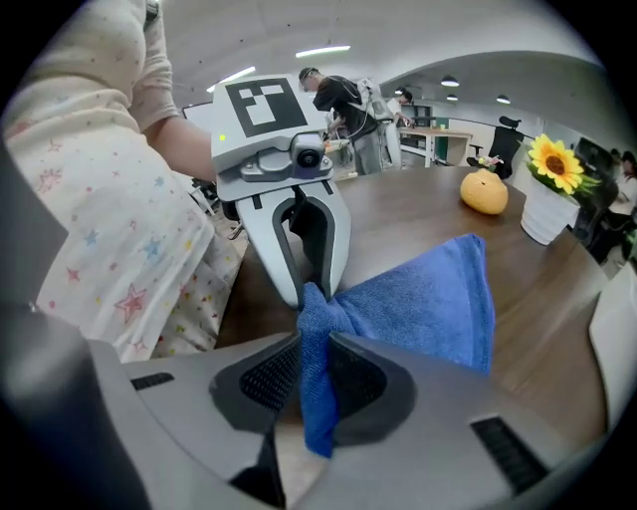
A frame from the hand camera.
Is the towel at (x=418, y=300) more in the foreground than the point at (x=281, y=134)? nope
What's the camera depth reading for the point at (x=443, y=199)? around 248mm
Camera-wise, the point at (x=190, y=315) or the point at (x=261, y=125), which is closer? the point at (x=261, y=125)
